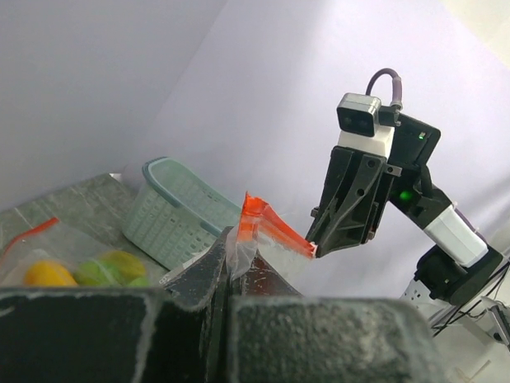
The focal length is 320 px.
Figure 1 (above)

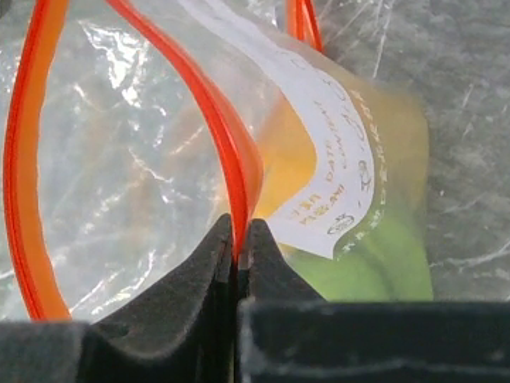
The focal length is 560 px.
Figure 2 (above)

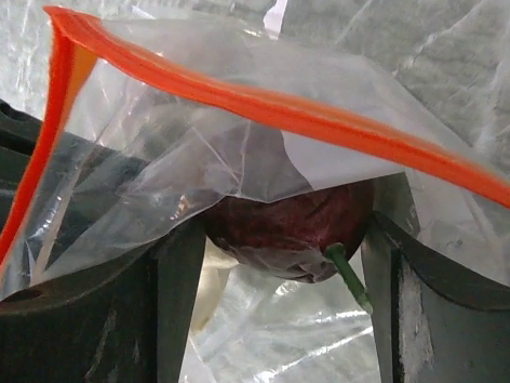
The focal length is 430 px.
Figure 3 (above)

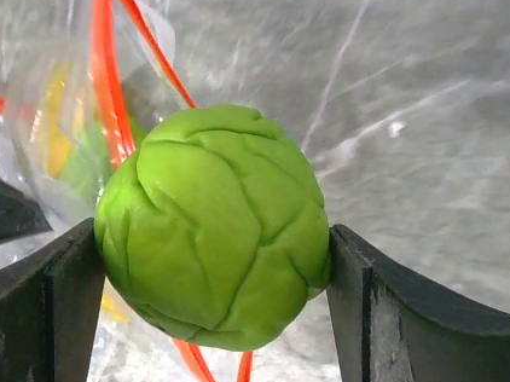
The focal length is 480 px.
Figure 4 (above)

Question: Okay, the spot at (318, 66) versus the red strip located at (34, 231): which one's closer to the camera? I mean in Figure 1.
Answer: The red strip located at (34, 231), it seems.

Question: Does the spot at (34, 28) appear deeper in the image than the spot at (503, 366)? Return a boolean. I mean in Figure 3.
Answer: True

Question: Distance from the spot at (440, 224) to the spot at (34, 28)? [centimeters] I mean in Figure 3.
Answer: Somewhere around 35.2 cm.

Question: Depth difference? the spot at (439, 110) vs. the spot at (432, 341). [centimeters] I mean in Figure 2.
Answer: Approximately 33.8 cm.

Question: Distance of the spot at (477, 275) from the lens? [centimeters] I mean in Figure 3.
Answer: I'd estimate 8.2 cm.

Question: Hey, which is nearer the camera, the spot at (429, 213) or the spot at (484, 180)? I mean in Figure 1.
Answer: Looks like the spot at (429, 213).

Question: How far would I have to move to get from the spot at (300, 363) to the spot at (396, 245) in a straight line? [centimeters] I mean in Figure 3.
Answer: Roughly 11.6 cm in a straight line.

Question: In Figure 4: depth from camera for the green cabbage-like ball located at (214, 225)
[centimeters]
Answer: It's roughly 12.0 cm from the lens.

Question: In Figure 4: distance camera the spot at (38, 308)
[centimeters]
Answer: That's 9.5 cm.

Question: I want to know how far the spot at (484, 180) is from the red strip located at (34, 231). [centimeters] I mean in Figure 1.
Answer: Close to 112.5 cm.

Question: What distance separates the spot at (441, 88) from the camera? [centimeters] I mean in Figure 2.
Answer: The depth is 37.3 cm.

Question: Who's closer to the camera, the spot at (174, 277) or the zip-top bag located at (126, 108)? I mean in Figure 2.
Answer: The spot at (174, 277) is nearer.

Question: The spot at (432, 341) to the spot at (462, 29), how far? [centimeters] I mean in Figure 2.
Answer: They're about 38.3 cm apart.

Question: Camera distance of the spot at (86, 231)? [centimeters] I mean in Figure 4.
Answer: Maybe 13.2 cm.

